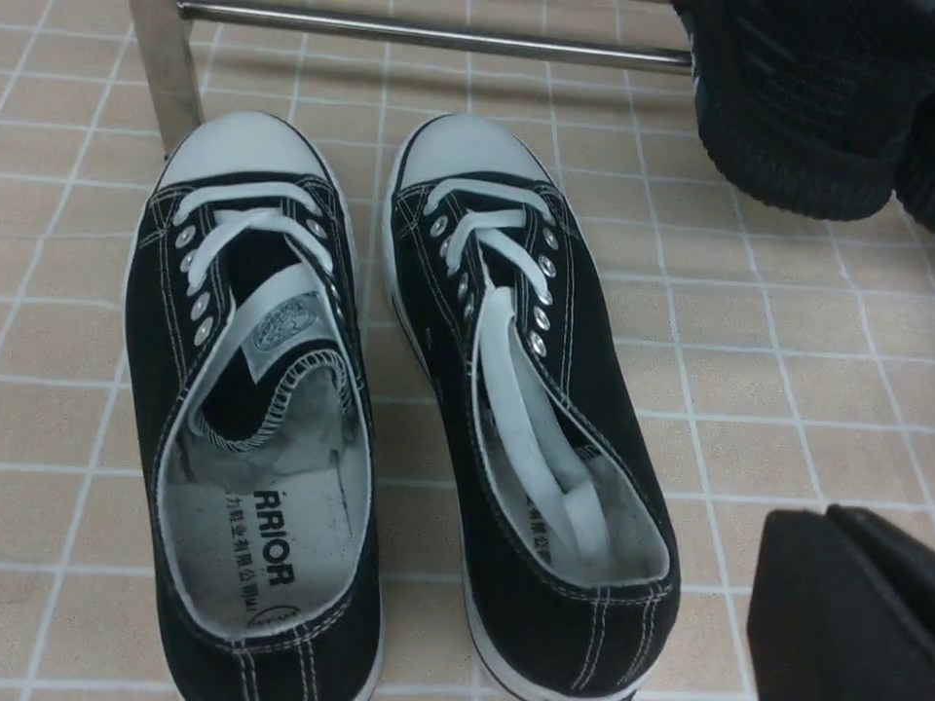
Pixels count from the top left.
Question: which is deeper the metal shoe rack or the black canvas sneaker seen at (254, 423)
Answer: The metal shoe rack.

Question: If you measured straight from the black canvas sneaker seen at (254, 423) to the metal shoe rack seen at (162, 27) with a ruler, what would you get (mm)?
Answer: 193 mm.

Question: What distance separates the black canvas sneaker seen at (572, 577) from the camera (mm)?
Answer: 242 mm.

